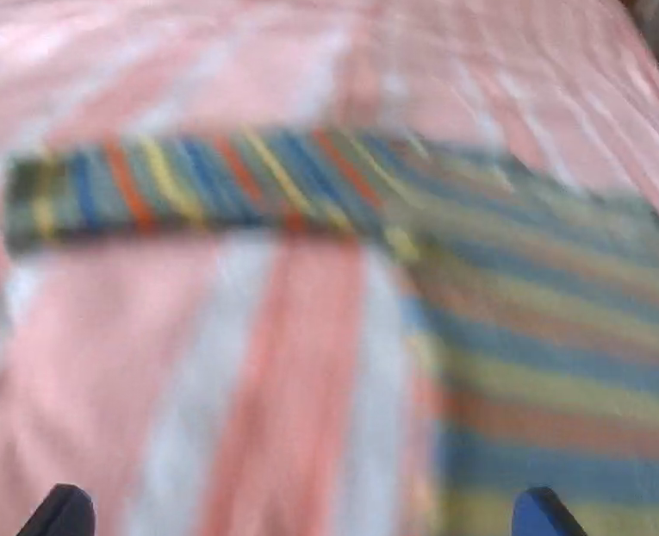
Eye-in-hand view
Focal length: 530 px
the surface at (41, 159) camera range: 320 mm
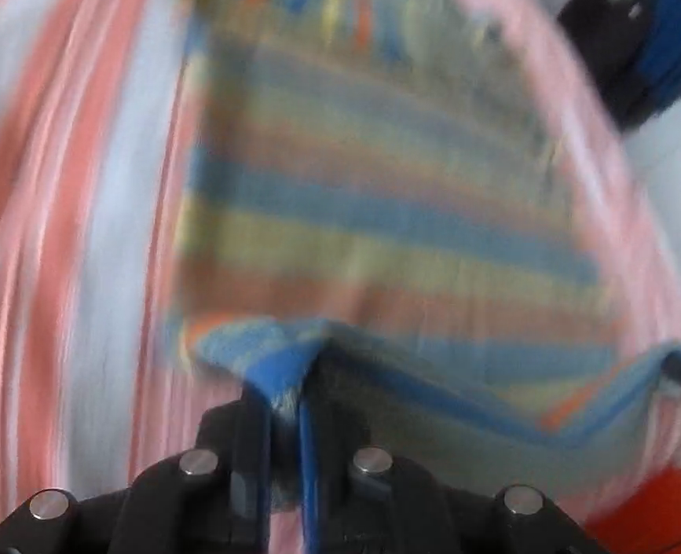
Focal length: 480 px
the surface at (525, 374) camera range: 290 mm
